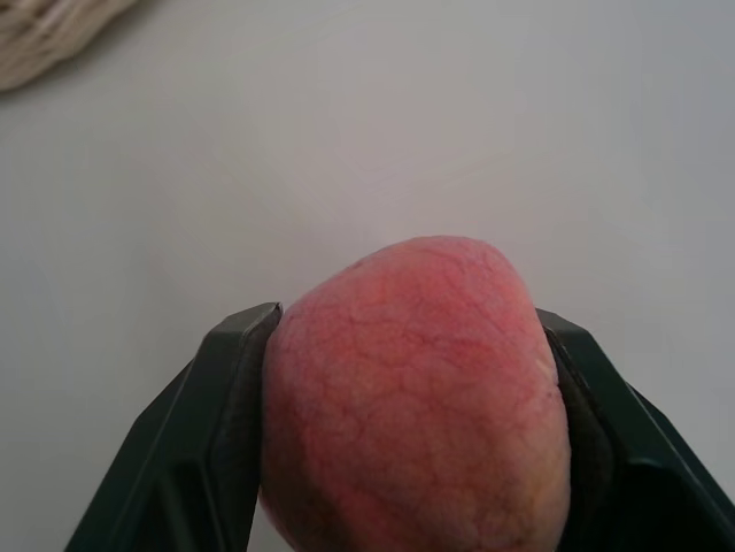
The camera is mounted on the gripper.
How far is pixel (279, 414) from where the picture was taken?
2.7 inches

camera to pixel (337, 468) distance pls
2.4 inches

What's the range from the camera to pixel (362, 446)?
2.4 inches

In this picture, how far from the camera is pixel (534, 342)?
2.6 inches

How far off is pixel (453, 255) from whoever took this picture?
2.9 inches

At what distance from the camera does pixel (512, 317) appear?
2.7 inches

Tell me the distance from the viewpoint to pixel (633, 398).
2.5 inches

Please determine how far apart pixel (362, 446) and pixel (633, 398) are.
1.5 inches

